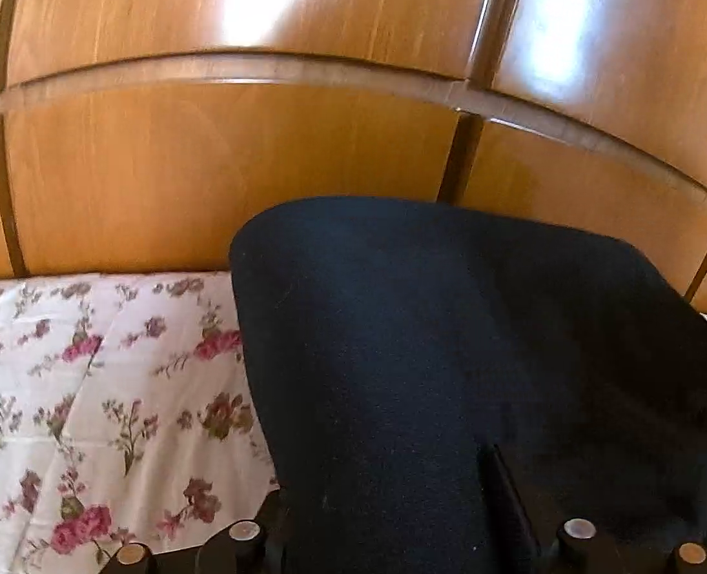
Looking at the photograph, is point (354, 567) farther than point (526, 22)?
No

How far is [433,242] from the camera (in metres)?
0.190

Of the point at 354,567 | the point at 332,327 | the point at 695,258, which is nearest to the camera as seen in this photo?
the point at 354,567

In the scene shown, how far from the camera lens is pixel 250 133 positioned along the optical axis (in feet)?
0.796

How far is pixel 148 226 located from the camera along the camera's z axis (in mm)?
263

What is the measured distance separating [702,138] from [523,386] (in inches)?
14.43

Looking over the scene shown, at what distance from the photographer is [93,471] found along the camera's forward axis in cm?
13.6

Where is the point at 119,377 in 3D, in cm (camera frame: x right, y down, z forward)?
(-12.6, 4.3, 18.0)

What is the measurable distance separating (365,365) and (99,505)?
0.133 m

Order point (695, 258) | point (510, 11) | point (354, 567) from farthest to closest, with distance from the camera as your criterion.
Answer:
point (695, 258)
point (510, 11)
point (354, 567)

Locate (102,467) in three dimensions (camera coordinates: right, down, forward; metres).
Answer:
(-0.117, 0.075, 0.138)

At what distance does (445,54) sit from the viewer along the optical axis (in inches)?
8.87

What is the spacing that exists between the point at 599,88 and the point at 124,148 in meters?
0.351

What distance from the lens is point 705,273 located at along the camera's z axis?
357 millimetres

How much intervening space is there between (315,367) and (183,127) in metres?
0.209

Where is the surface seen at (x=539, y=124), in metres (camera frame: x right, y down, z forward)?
(0.134, -0.128, 0.258)

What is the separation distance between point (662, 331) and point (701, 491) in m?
0.092

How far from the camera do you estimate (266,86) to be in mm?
228

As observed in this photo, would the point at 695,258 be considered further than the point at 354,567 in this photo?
Yes

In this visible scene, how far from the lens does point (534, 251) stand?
196 mm

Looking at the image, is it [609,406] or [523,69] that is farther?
[523,69]

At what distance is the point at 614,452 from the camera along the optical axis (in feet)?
0.369

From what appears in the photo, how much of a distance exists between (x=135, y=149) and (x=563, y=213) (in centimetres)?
33.5
